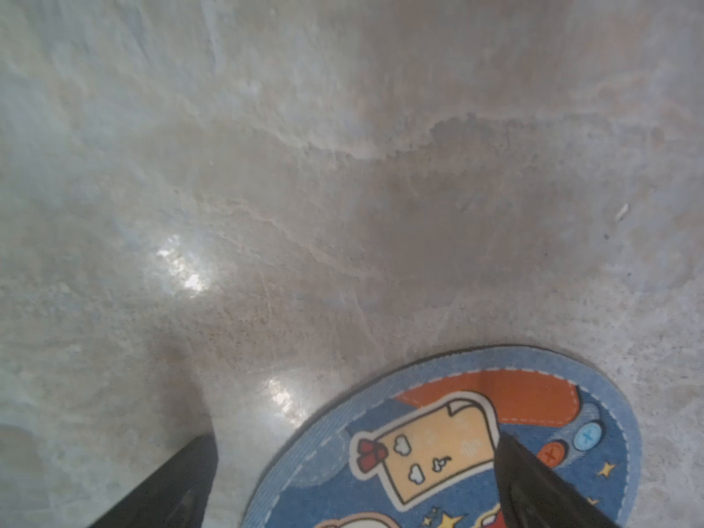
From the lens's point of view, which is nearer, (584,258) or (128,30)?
(128,30)

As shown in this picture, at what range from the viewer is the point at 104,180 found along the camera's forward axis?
7.0 centimetres

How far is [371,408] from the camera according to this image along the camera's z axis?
97 mm

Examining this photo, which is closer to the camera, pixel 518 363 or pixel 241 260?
pixel 241 260

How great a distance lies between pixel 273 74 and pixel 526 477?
11.1 cm

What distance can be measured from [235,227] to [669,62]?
12.7 cm

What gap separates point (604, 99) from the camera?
0.271 feet

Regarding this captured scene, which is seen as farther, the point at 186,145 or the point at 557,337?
the point at 557,337

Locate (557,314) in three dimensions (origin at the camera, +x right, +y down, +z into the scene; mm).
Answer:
(71, 16, 99)

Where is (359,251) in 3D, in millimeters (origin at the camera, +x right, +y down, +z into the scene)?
(2, -3, 84)

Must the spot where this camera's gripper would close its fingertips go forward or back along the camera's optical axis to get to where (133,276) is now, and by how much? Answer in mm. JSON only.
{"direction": "back", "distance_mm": 17}

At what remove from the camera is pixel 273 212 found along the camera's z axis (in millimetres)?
78

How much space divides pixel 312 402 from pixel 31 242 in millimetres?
82

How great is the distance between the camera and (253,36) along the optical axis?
67 millimetres

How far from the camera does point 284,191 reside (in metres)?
0.077

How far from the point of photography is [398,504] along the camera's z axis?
0.109m

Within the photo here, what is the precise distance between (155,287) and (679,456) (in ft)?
0.737

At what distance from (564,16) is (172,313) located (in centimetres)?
12.5

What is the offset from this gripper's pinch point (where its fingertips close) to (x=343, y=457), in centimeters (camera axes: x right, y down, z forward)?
(-0.5, 1.0, 0.6)

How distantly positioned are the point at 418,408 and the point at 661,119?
11.1 centimetres

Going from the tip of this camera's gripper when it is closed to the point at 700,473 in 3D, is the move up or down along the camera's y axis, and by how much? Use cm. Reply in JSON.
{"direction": "down", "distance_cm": 4.3}

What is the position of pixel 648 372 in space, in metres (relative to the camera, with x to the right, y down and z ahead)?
(0.118, 0.040, 0.113)

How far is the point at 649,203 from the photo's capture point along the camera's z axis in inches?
3.68

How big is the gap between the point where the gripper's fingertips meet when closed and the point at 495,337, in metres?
0.055

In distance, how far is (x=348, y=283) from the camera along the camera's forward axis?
8.6 centimetres
